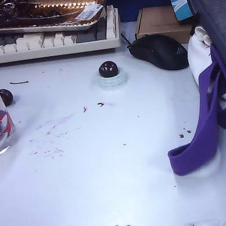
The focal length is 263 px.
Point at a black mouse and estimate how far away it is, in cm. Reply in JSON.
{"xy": [158, 50], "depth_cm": 45.4}
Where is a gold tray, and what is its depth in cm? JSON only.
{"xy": [45, 6], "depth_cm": 57.7}
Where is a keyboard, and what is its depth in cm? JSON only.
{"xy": [45, 42], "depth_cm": 51.6}
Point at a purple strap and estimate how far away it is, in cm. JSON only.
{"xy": [207, 132], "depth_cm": 26.4}
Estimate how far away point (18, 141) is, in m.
0.338
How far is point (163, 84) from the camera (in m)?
0.421
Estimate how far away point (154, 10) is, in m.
0.633
